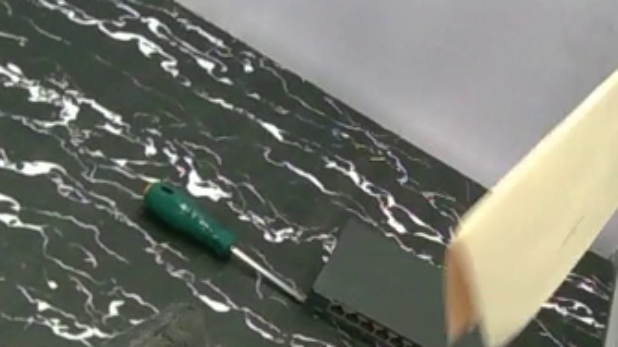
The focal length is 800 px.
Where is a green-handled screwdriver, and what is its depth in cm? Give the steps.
Pixel: (168, 202)
Edge pixels: (148, 188), (298, 301)
Size in pixels = √((298 − 148)² + (301 − 188)²) = 188 px
Real size ≈ 15.8 cm
Depth = focal length × real size ÷ size in pixels = 800 × 15.8 ÷ 188 = 67.2 cm
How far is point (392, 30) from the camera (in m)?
0.894
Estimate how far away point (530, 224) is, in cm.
22.0
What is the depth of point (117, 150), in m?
0.715
